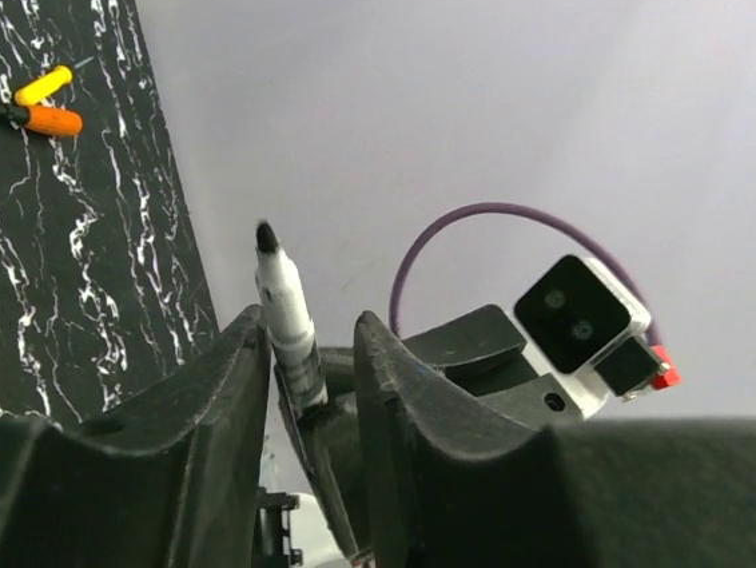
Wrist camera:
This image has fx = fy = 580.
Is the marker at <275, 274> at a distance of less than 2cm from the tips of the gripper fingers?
no
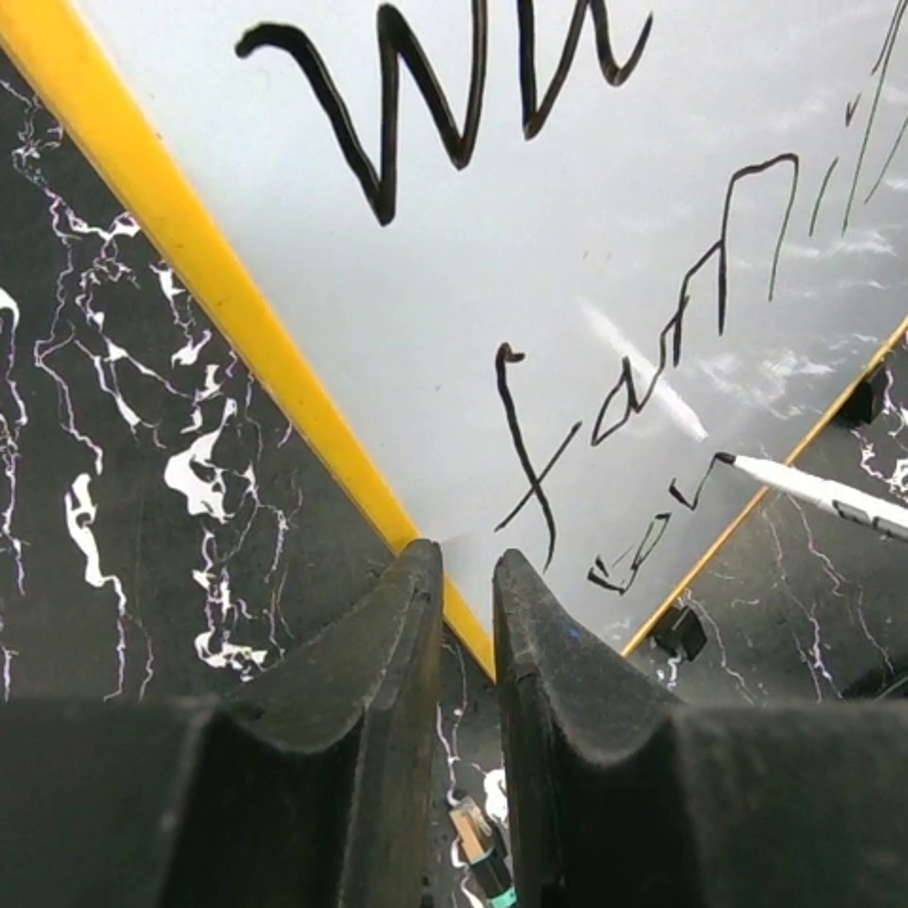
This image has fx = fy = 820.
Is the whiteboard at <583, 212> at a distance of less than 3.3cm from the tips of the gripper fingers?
no
